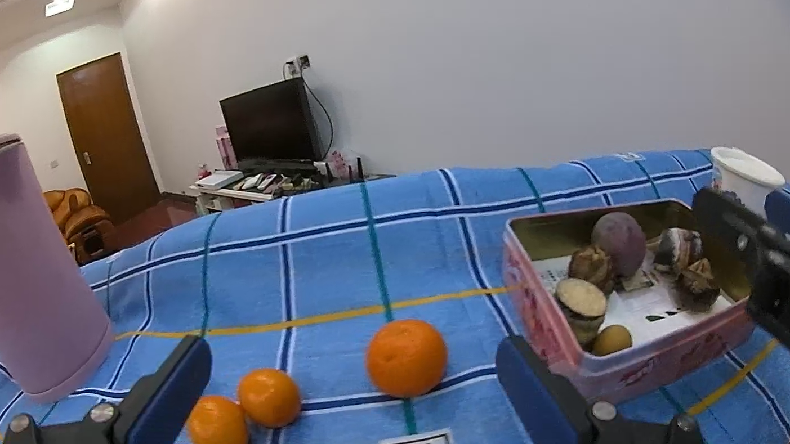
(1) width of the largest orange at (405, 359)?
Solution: about 4.6 centimeters
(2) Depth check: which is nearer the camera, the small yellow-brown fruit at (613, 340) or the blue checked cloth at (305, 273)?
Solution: the small yellow-brown fruit
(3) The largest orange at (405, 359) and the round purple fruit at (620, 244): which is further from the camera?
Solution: the round purple fruit
